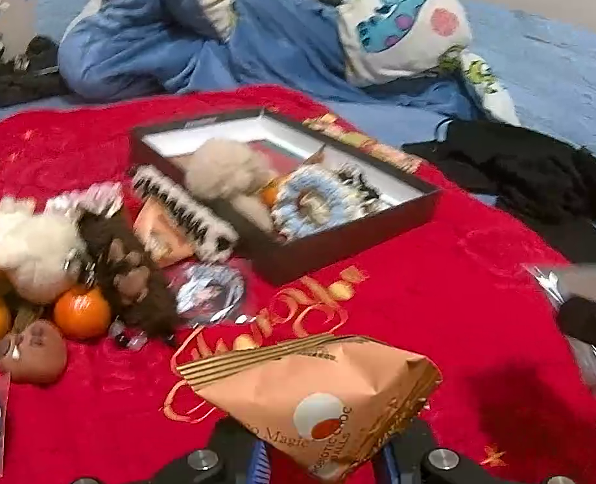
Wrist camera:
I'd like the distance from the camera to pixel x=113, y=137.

about 21.0 inches

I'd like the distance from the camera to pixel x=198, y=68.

about 32.1 inches

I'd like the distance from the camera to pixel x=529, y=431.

about 7.5 inches

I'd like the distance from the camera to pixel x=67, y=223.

about 8.2 inches

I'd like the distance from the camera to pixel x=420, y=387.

about 3.0 inches

